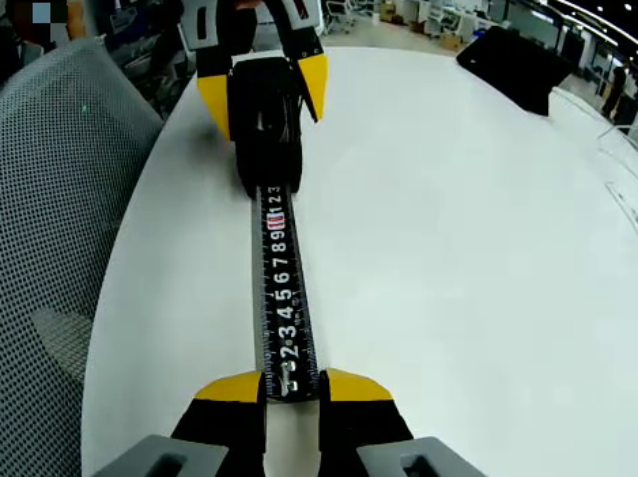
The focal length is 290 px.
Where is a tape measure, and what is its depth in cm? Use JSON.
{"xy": [286, 329], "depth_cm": 13.1}
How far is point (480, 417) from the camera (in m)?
0.099
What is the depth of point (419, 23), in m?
3.254
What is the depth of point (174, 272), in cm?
16.3
